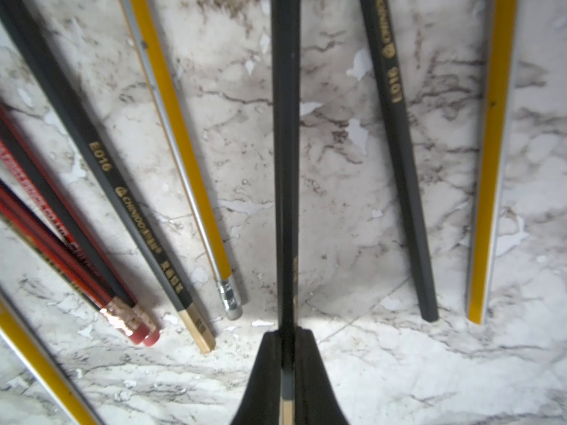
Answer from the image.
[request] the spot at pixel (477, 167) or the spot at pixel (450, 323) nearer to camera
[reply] The spot at pixel (477, 167)
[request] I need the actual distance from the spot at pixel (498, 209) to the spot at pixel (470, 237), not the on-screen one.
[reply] 1.5 centimetres
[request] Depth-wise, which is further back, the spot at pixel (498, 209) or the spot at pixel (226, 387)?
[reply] The spot at pixel (226, 387)
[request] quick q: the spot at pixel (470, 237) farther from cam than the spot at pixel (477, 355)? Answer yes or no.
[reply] No
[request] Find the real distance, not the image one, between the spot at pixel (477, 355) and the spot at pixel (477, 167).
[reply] 9.3 centimetres
